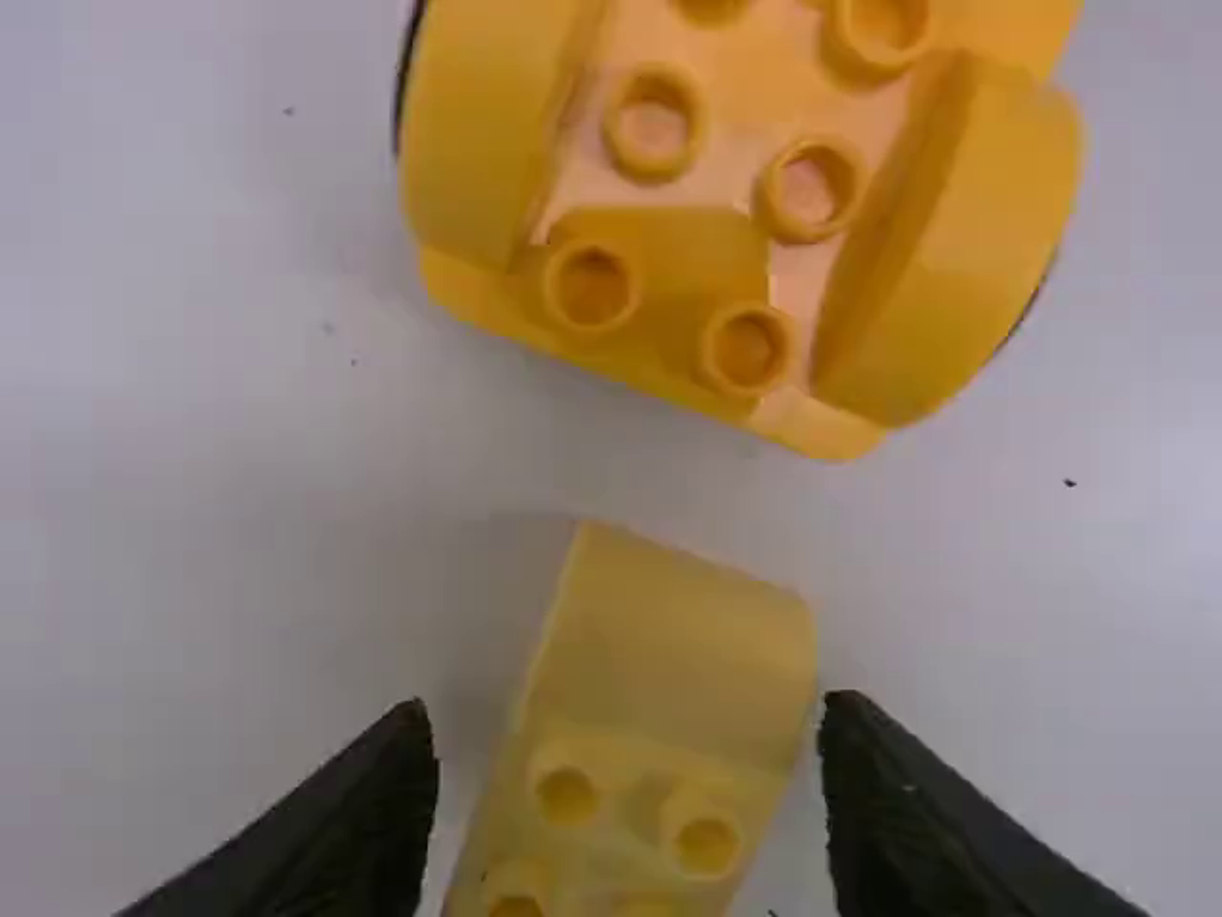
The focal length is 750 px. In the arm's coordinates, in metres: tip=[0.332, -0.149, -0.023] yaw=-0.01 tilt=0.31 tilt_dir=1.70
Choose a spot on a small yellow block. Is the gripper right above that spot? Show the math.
Small yellow block: pixel (671, 658)
Where the gripper would land: (631, 736)
Gap right in the picture: about 0.005 m
Gap up in the picture: about 0.014 m
Picture right, in the arm's axes = (cos(yaw), sin(yaw)) = (cos(-0.01), sin(-0.01)) = (1.000, -0.010)
Picture up, in the arm's axes = (-sin(yaw), cos(yaw)) = (0.010, 1.000)
Move = gap right * picture right + gap up * picture up = 0.005 * (1.000, -0.010) + 0.014 * (0.010, 1.000) = (0.005, 0.014) m
New position = tip + move = (0.332, -0.149) + (0.005, 0.014) = (0.337, -0.135) m
Distance to move = sqrt(0.005^2 + 0.014^2) = 0.015 m
Lined up (within 0.02 m)? 0.015 < 0.02, so yes
